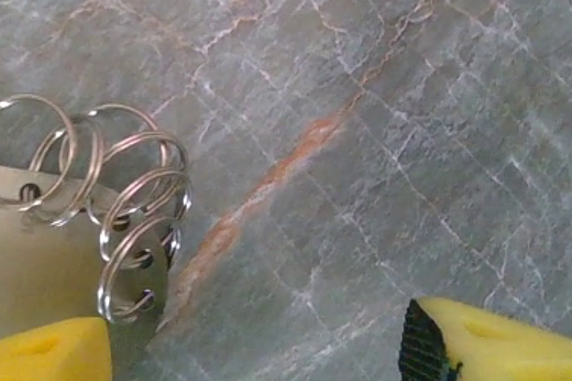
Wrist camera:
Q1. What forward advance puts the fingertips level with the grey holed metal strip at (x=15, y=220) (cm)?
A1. Close to 2.7 centimeters.

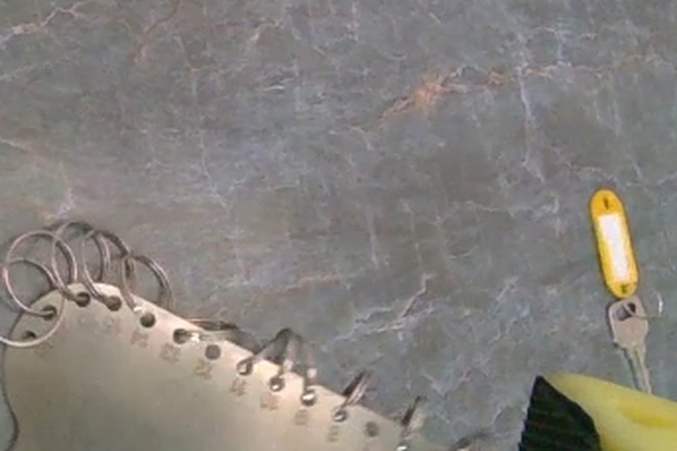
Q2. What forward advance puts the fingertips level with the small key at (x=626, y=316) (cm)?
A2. Close to 20.8 centimeters.

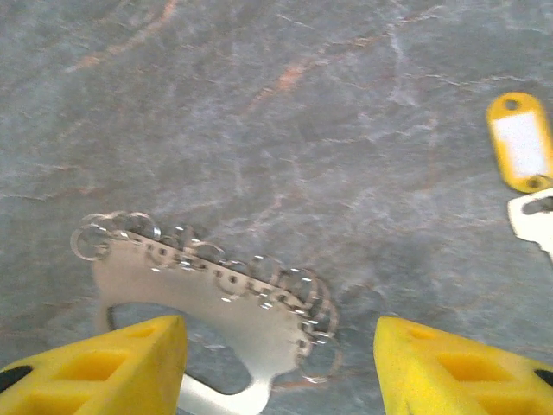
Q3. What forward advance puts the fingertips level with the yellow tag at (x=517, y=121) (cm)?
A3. Close to 8.8 centimeters.

